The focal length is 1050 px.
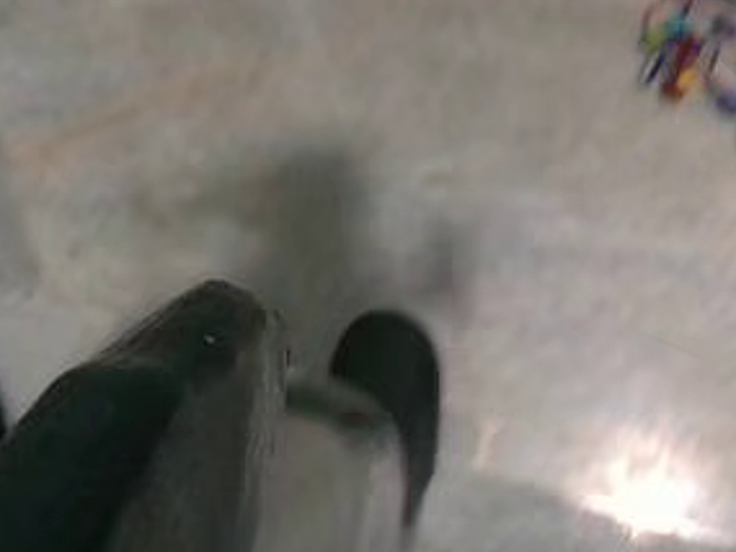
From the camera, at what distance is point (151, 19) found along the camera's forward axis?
0.690 meters

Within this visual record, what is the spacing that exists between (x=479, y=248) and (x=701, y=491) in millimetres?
198

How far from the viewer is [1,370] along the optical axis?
2.225ft

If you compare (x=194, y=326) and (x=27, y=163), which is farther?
(x=27, y=163)

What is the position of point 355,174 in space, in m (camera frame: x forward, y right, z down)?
(0.659, -0.008, -0.063)

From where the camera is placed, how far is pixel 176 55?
0.685 meters

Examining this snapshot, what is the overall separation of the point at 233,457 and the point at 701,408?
56.9cm

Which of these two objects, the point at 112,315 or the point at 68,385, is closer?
the point at 68,385

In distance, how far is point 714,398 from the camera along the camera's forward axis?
0.615 m

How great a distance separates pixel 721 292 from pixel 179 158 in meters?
0.343

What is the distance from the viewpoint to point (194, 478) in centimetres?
8.0

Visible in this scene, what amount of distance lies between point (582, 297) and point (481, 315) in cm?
6.2

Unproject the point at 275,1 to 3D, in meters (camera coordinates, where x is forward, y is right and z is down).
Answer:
(0.678, -0.057, -0.172)

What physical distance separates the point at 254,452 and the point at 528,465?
54.9 cm

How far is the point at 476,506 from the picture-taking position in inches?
24.82

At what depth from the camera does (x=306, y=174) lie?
664 millimetres

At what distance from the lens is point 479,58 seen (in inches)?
25.76

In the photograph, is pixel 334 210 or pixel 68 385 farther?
pixel 334 210

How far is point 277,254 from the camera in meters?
0.662

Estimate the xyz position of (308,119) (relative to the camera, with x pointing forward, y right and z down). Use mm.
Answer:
(667, -36, -97)

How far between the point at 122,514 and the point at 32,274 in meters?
0.642
